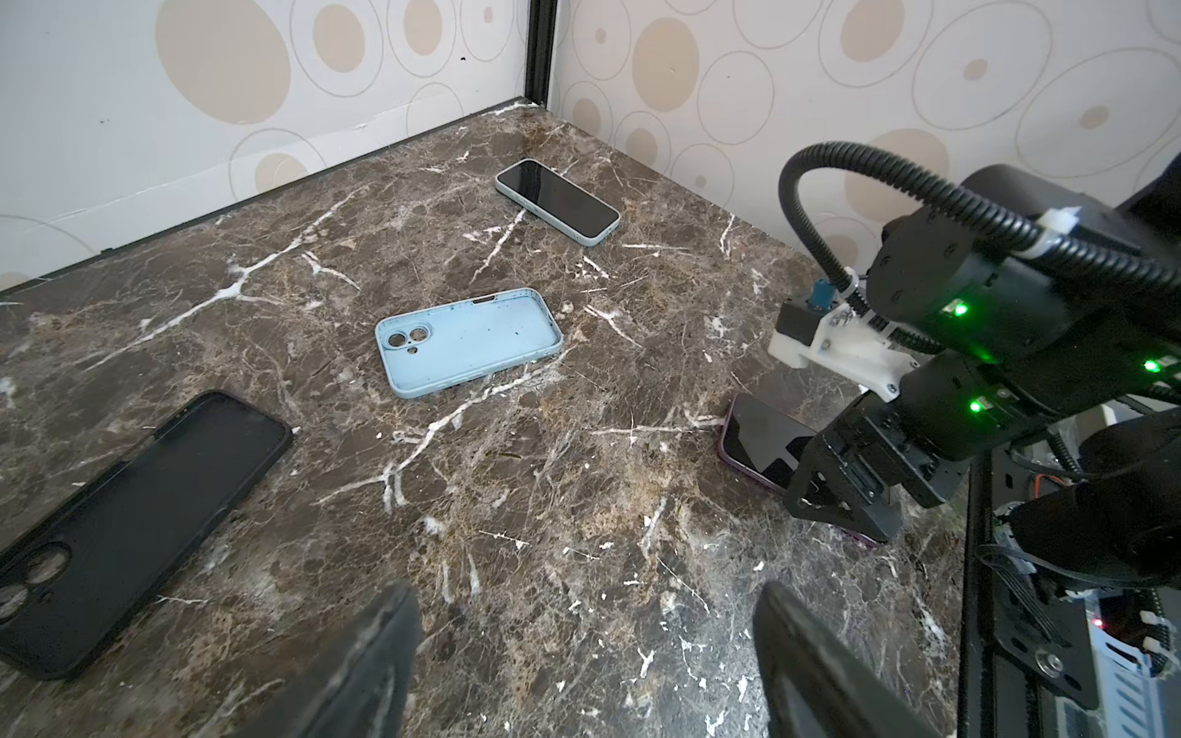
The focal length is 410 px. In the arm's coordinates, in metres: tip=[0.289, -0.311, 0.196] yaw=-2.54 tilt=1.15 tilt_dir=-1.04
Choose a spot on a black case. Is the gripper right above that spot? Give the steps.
Black case: pixel (134, 523)
Going straight down, the gripper lands at: (527, 680)
Offset right in the image ≈ -0.236 m
Offset up in the image ≈ 0.069 m
Image right, in the arm's axes = (cos(yaw), sin(yaw)) = (cos(-2.54), sin(-2.54)) = (-0.824, -0.566)
Image up, in the arm's axes = (-sin(yaw), cos(yaw)) = (0.566, -0.824)
Move = offset right · image right + offset up · image up = -0.236 · (-0.824, -0.566) + 0.069 · (0.566, -0.824) = (0.234, 0.077) m
Target = tip + move = (0.289, -0.311) + (0.234, 0.077) = (0.523, -0.234) m
Distance to move = √(0.234² + 0.077²) = 0.246 m
Lined up (within 0.02 m)? 0.246 ≥ 0.02, so no
